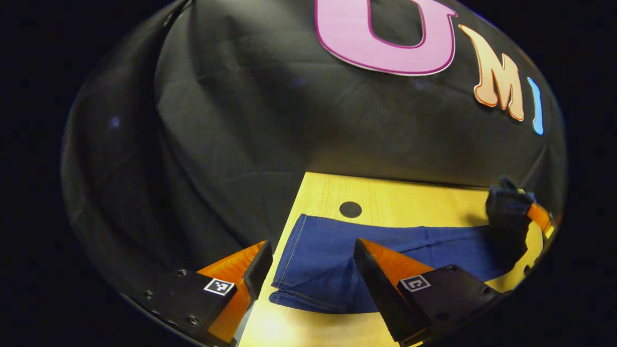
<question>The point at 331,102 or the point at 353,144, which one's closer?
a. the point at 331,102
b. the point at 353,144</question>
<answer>a.</answer>
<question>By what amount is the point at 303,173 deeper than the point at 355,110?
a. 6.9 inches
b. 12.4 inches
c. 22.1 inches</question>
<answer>a.</answer>
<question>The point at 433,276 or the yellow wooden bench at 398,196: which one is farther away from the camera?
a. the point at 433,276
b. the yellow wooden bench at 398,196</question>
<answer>b.</answer>
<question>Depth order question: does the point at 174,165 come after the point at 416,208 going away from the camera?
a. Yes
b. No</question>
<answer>a.</answer>
